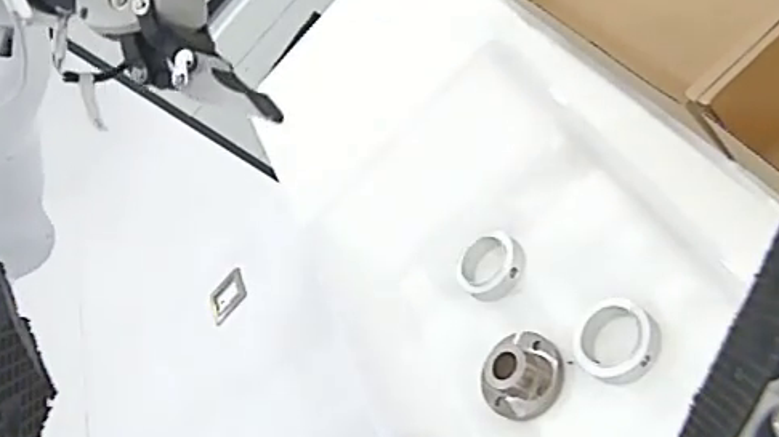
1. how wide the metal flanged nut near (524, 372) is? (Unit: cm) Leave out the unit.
5.6
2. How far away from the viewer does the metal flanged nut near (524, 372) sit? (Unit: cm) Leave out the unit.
46.1
